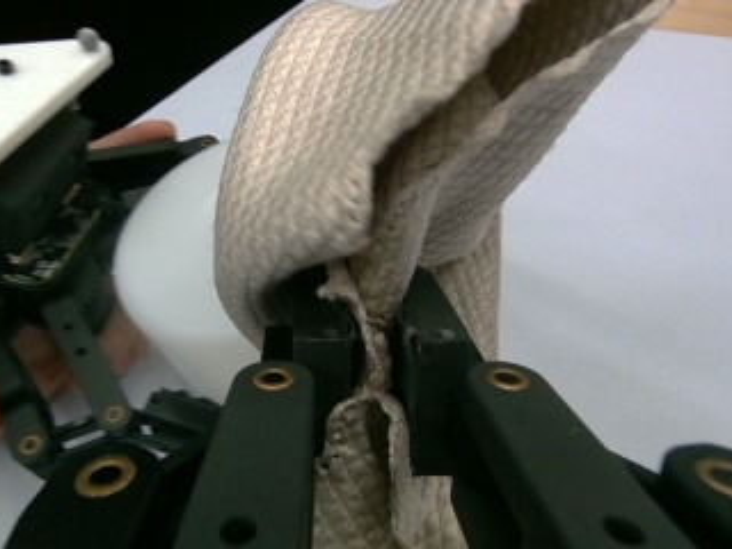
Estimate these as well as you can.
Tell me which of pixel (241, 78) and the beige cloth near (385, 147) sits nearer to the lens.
The beige cloth near (385, 147).
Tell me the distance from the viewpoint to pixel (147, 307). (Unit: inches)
5.0 inches.
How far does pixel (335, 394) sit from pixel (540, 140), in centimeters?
5.4 centimeters.
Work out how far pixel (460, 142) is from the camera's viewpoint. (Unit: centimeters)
7.5 centimeters.
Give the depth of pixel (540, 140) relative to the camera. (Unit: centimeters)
8.6 centimeters.
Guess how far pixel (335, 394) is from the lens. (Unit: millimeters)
80 millimeters.
